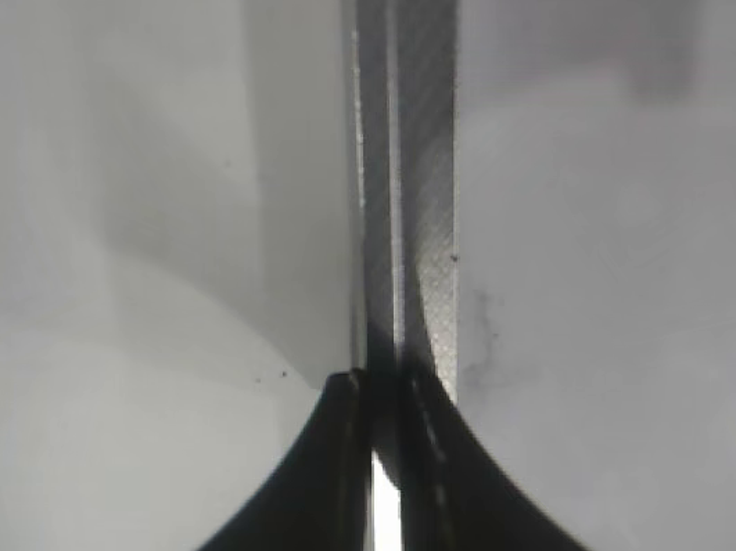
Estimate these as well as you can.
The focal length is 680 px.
Along the optical axis, what's the offset from the surface at [277, 539] to the surface at [363, 350]? Tell me briefly. -> The gap is 4.8 centimeters.
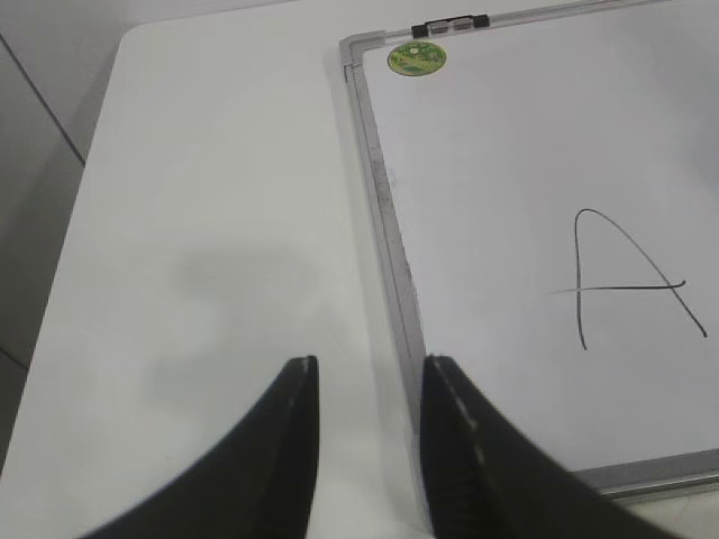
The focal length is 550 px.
Along the optical axis, what's the offset from the surface at [153, 375] to the surface at [251, 65]? Tell me briefly. -> The gap is 21.5 centimeters.
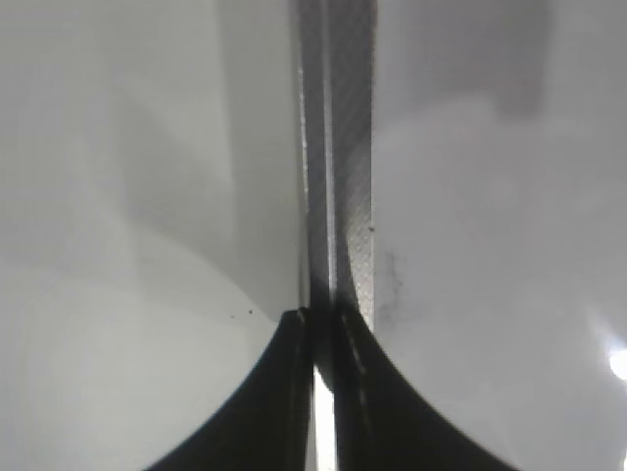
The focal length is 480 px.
Along the optical axis, what's the offset from the surface at [226, 422] to the surface at [616, 28]? Tell me briefly. -> The gap is 3.9 centimeters.
